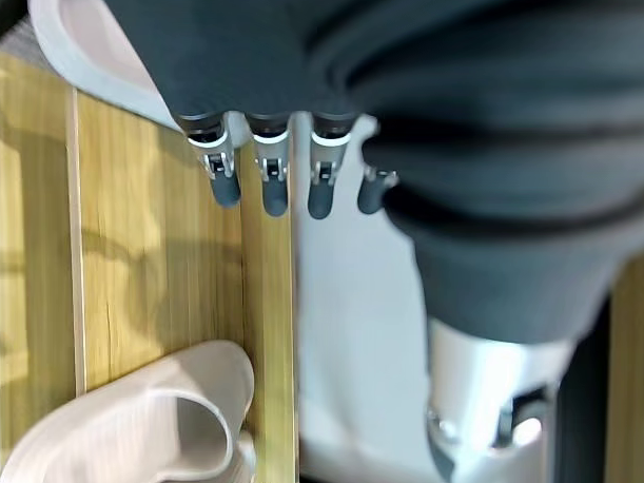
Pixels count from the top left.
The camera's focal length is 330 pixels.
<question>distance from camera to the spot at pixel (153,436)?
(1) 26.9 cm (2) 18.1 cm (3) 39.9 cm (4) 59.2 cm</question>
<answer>1</answer>
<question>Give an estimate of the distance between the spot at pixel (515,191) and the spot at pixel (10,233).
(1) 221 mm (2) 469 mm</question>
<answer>2</answer>
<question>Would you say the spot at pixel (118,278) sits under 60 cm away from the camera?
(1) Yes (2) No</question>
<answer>1</answer>
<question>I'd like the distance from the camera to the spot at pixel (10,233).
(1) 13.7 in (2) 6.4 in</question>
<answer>1</answer>
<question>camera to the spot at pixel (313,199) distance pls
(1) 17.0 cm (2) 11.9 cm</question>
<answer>1</answer>
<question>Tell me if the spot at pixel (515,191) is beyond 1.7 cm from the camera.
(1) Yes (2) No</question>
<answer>1</answer>
